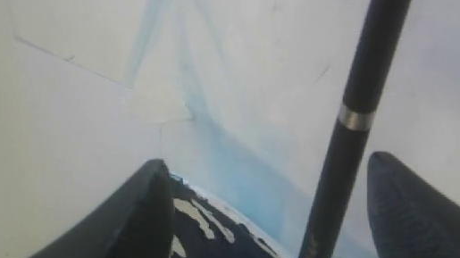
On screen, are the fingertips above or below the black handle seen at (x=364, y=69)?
Below.

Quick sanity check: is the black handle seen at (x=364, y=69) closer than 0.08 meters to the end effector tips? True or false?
True.

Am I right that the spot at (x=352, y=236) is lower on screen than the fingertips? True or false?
True.

